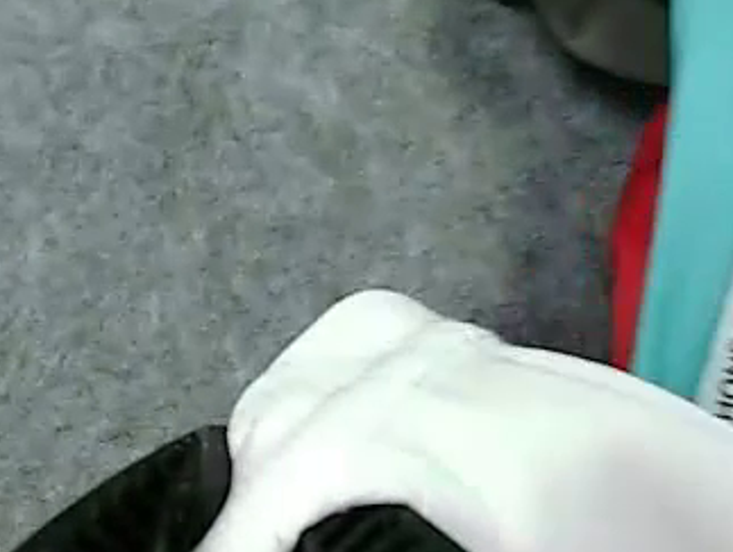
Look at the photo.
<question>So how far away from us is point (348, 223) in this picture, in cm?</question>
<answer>21.9 centimetres</answer>
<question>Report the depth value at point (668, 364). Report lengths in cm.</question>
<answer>19.0 centimetres</answer>
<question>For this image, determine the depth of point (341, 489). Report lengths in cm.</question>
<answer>12.0 centimetres</answer>
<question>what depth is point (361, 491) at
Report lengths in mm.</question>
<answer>121 millimetres</answer>
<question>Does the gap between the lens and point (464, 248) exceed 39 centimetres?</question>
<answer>no</answer>
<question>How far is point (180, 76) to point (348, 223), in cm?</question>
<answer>4.6 centimetres</answer>
